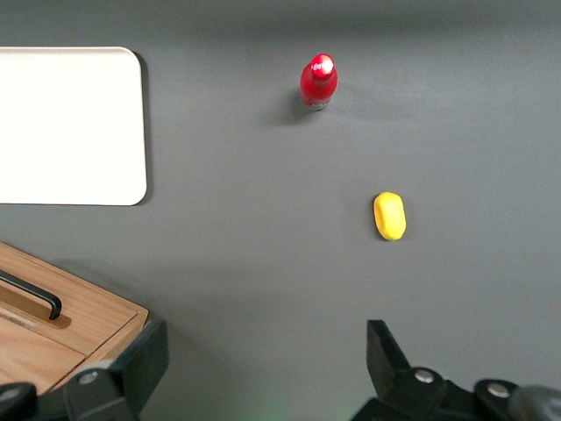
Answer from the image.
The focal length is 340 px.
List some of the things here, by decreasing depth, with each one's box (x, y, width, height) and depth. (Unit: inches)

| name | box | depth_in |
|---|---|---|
| white tray | [0, 47, 146, 158] | 22.9 |
| yellow block | [373, 192, 33, 48] | 21.5 |
| wooden drawer box | [0, 243, 148, 151] | 19.6 |
| red bottle | [301, 54, 37, 57] | 16.9 |

